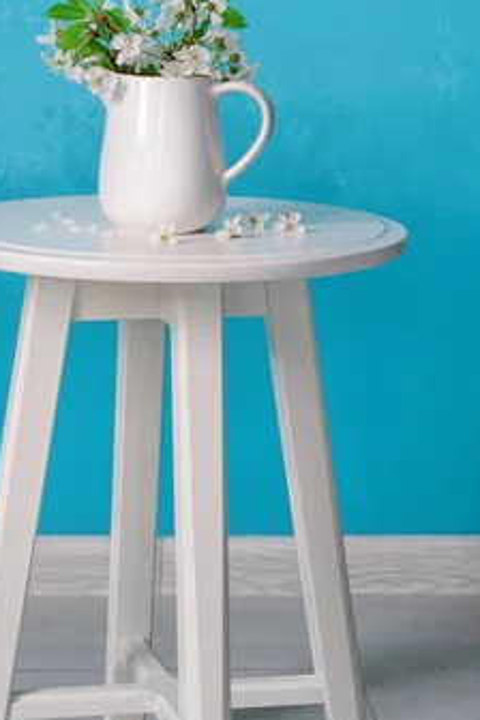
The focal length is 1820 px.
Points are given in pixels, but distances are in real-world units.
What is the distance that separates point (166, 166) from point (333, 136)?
839 millimetres

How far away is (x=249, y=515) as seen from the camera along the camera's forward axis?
8.81 feet

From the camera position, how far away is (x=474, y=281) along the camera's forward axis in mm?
2651

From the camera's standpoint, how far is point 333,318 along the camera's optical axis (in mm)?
2639

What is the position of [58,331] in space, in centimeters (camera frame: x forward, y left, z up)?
(179, 18, 3)

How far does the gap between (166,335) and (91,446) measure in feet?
1.63

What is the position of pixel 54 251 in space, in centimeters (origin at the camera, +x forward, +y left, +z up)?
(168, 17, 10)

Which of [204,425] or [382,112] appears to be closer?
[204,425]

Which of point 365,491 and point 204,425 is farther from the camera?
point 365,491

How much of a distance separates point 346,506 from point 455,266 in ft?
1.26

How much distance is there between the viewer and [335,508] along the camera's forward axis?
1.93 metres

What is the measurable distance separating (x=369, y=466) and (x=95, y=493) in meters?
0.40

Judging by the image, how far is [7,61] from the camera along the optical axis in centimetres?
253

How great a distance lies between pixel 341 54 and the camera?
257 cm

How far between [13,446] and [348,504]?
37.9 inches

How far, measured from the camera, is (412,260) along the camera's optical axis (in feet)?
8.65

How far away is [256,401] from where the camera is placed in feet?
8.71

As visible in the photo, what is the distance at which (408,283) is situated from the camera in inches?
104

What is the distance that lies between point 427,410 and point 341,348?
16 centimetres

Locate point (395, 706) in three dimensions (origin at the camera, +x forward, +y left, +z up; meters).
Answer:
(2.29, -0.19, -0.43)

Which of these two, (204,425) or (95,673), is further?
(95,673)
